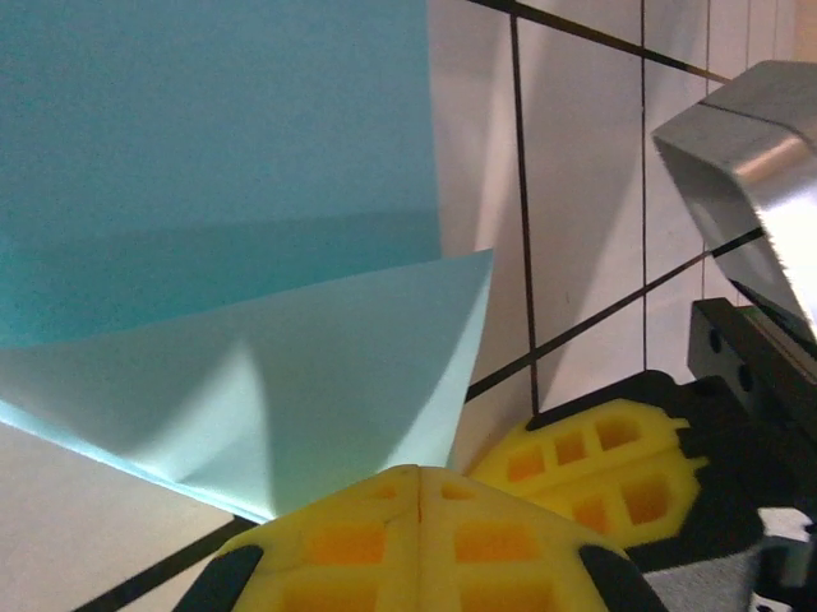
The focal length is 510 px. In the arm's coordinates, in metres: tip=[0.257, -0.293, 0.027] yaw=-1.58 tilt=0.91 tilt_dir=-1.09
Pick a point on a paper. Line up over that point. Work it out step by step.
Paper: pixel (239, 325)
Going straight down, the gripper lands at: (347, 466)
Error right in the picture ≈ -0.028 m
Error up in the picture ≈ 0.033 m
Picture right, in the arm's axes = (cos(yaw), sin(yaw)) = (cos(-1.58), sin(-1.58)) = (-0.009, -1.000)
Picture up, in the arm's axes = (-sin(yaw), cos(yaw)) = (1.000, -0.009)
Move = error right * picture right + error up * picture up = -0.028 * (-0.009, -1.000) + 0.033 * (1.000, -0.009) = (0.033, 0.028) m
Target = tip + move = (0.257, -0.293) + (0.033, 0.028) = (0.290, -0.265) m
Distance to move = sqrt(0.033^2 + 0.028^2) = 0.043 m
Lined up to begin with (within 0.02 m)? 0.043 >= 0.02, so no
